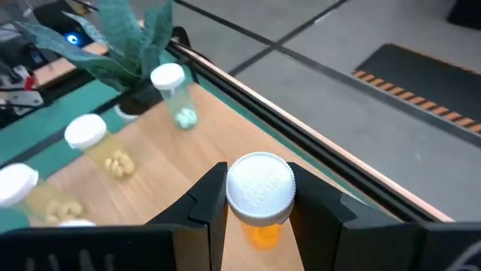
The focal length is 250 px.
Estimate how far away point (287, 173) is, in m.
0.089
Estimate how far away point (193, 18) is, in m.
2.555
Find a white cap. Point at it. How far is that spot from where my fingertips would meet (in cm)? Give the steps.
Where the fingertips would meet: pixel (262, 177), depth ≈ 10.9 cm
White cap: pixel (261, 184), depth ≈ 8.8 cm
Ahead = object depth − fingertip depth = 8.8 − 10.9 = -2.1 cm
Right of the fingertips ≈ -0.2 cm
Down from the fingertips ≈ -0.1 cm
Total distance = √(ahead² + right² + down²) = √((-2.1)² + (-0.2)² + (-0.1)²) = 2.1 cm
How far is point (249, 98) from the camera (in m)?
0.456
